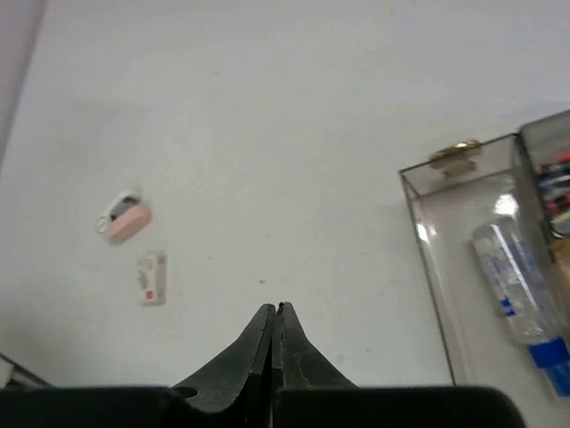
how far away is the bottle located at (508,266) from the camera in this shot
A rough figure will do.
31 cm
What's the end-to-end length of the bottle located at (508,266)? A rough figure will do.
13 cm
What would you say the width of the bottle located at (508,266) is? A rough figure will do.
4 cm
